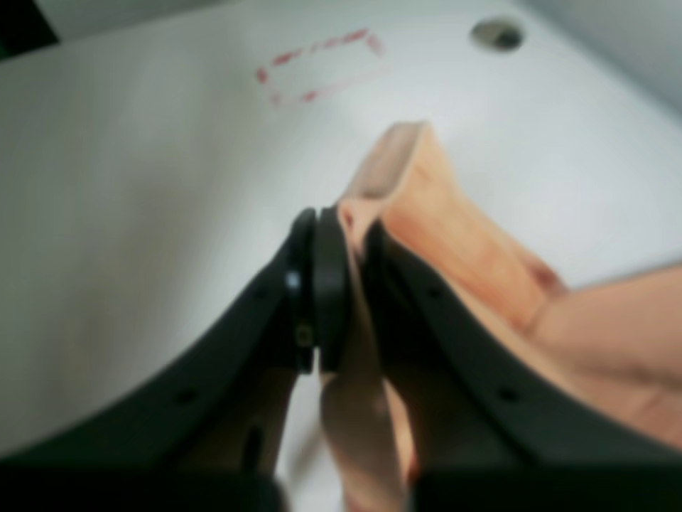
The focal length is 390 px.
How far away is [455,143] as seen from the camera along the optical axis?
43.1cm

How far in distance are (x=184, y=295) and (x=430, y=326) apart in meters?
0.33

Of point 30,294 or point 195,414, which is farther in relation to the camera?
point 30,294

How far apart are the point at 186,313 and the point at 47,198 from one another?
0.726 feet

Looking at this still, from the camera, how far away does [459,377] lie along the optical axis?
0.06 meters

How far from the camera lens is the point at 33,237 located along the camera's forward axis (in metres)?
0.40

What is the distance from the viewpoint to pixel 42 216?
41.2 centimetres

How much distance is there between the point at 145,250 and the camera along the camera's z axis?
1.265 ft

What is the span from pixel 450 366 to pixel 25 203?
51.0 centimetres

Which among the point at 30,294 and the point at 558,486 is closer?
the point at 558,486

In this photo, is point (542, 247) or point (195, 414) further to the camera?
point (542, 247)

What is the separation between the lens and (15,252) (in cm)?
39.2

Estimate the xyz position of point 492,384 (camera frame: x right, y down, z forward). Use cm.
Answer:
(2.4, 2.0, 6.0)

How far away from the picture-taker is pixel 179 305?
0.36 m

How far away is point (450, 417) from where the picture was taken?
67mm

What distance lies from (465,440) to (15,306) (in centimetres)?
44.1

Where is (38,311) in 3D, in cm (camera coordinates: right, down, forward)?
(-27.7, 5.1, 36.0)

